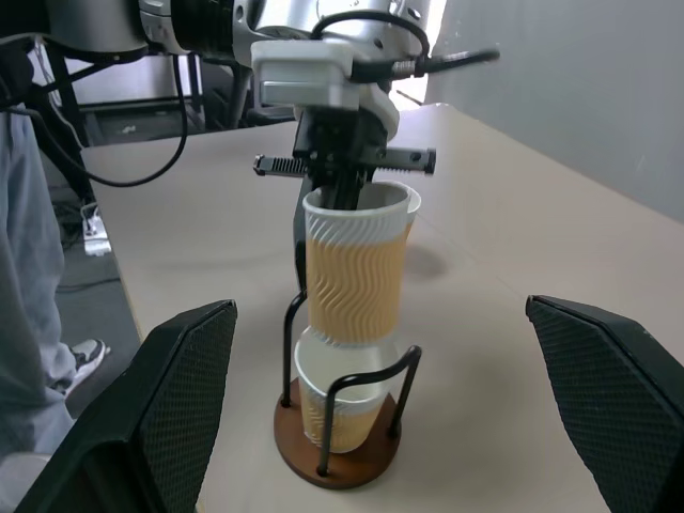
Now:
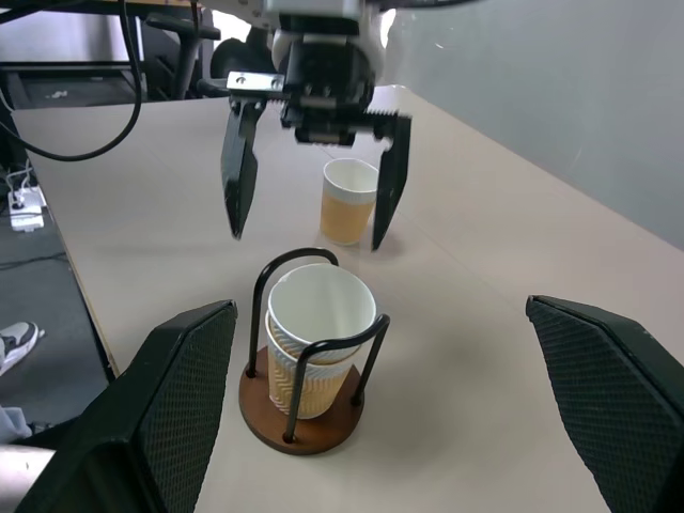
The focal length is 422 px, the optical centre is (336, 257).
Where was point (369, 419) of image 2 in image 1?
[406, 454]
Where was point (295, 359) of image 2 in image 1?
[324, 394]
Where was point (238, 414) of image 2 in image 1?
[274, 445]
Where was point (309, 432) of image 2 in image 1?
[343, 466]
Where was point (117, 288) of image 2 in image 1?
[163, 314]
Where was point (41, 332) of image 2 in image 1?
[107, 349]
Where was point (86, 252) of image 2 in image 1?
[137, 280]
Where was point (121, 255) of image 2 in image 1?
[169, 283]
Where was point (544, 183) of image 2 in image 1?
[603, 199]
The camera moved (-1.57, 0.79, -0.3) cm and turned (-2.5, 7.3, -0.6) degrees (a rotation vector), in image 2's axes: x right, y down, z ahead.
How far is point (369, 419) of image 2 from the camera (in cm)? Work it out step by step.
Same point in image 1: (406, 454)
Lens distortion: small
With the camera's turn undone = (406, 454) rotated by (2.5, -7.3, 0.6) degrees = (349, 430)
Disparity in x = 349 - 369 = -20 px
Pixels from centre = 349 - 336 = 13 px
Depth = (focal length · move right - pixels from centre · move ahead) / disparity = (422 · (-1.57) - 13 · (-0.3)) / (-20) = (-662.54 - (-3.9)) / (-20) = -658.64 / (-20) = 32.9 cm
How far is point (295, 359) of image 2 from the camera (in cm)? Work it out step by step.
Same point in image 1: (324, 394)
Lens distortion: small
With the camera's turn undone = (324, 394) rotated by (2.5, -7.3, 0.6) degrees = (269, 375)
Disparity in x = 269 - 295 = -26 px
Pixels from centre = 269 - 336 = -67 px
Depth = (focal length · move right - pixels from centre · move ahead) / disparity = (422 · (-1.57) - (-67) · (-0.3)) / (-26) = (-662.54 - 20.1) / (-26) = -682.64 / (-26) = 26.3 cm
